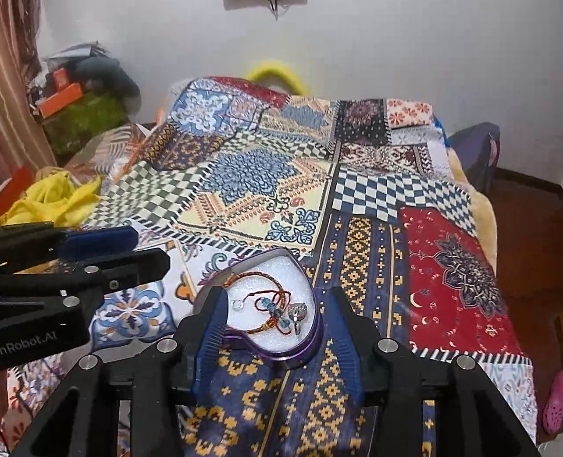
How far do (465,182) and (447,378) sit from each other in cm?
56.9

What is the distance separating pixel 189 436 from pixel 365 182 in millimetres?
345

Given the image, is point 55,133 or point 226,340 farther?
point 55,133

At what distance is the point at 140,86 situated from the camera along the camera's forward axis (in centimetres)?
139.9

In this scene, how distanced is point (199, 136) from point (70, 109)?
4.000ft

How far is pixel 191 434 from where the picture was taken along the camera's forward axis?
151mm

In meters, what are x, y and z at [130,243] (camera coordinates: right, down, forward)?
(-0.096, 0.010, 0.153)

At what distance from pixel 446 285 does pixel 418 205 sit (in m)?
0.146

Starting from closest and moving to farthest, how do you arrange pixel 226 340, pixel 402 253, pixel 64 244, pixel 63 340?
1. pixel 63 340
2. pixel 64 244
3. pixel 226 340
4. pixel 402 253

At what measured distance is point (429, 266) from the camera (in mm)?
238

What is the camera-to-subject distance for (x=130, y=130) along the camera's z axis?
0.939 metres

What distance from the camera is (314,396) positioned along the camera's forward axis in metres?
0.168

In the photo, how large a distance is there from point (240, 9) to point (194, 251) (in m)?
1.333

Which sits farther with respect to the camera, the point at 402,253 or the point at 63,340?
the point at 402,253

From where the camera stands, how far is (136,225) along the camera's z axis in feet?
0.973

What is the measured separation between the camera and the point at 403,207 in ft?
1.087

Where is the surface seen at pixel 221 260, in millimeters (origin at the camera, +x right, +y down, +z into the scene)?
(-63, 34, 280)

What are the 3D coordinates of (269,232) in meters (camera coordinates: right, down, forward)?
(-0.013, 0.005, 0.299)

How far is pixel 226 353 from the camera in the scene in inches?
8.05

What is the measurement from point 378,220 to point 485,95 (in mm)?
1389

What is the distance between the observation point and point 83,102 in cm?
112.7

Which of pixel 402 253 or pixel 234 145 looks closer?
pixel 402 253

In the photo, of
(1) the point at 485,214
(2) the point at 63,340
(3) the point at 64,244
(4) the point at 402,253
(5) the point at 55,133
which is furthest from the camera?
(5) the point at 55,133
